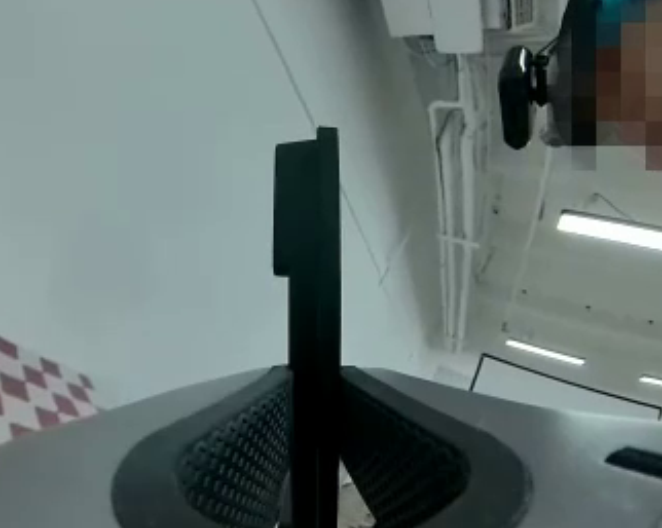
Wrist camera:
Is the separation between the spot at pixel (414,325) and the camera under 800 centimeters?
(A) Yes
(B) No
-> A
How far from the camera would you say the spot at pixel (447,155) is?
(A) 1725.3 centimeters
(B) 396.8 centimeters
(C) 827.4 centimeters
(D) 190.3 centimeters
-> D
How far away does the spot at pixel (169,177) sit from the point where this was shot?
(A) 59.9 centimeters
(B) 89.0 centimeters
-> B
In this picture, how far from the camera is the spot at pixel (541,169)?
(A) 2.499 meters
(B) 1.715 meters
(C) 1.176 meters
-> A
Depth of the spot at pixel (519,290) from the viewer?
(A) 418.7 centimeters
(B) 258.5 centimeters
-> A
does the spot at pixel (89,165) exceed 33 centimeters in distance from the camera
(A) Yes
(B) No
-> A
